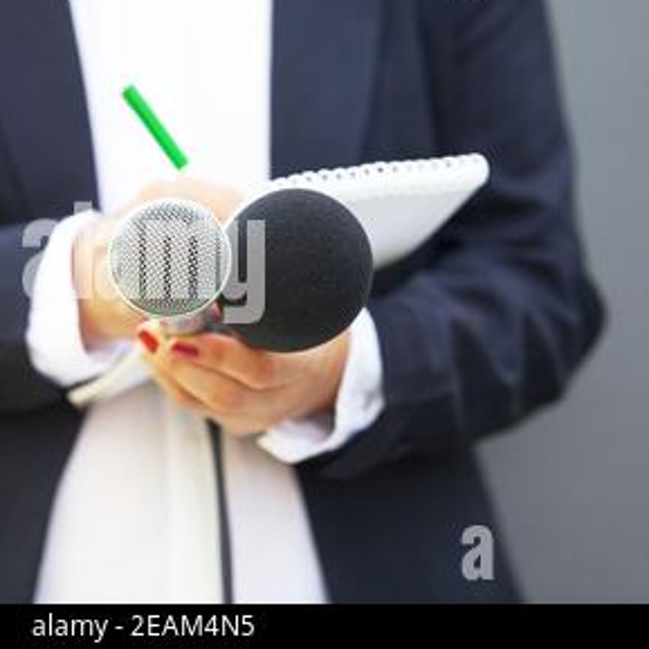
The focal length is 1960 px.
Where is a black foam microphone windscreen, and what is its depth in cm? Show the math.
Pixel: (297, 270)
Opposite edges: (275, 351), (320, 194)
Apparent size = sqrt((320 - 275)**2 + (351 - 194)**2) = 163 px
Actual size ~ 7.1 cm
Distance from the camera = focal length * actual size / apparent size = 1960 * 7.1 / 163 = 85.4 cm
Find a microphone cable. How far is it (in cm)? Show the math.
Pixel: (223, 515)
Opposite edges: (209, 421), (230, 602)
Apparent size = sqrt((230 - 209)**2 + (602 - 421)**2) = 182 px
Actual size ~ 10.1 cm
Distance from the camera = focal length * actual size / apparent size = 1960 * 10.1 / 182 = 108.8 cm
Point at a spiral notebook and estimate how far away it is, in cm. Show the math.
Pixel: (373, 205)
Opposite edges: (68, 394), (481, 156)
Apparent size = sqrt((481 - 68)**2 + (394 - 156)**2) = 477 px
Actual size ~ 24.3 cm
Distance from the camera = focal length * actual size / apparent size = 1960 * 24.3 / 477 = 99.8 cm
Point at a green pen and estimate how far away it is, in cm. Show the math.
Pixel: (156, 126)
Opposite edges: (126, 86), (183, 167)
Apparent size = sqrt((183 - 126)**2 + (167 - 86)**2) = 99 px
Actual size ~ 4.7 cm
Distance from the camera = focal length * actual size / apparent size = 1960 * 4.7 / 99 = 93.1 cm
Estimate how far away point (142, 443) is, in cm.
108.1
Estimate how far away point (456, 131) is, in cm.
113.4
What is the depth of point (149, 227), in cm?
82.1
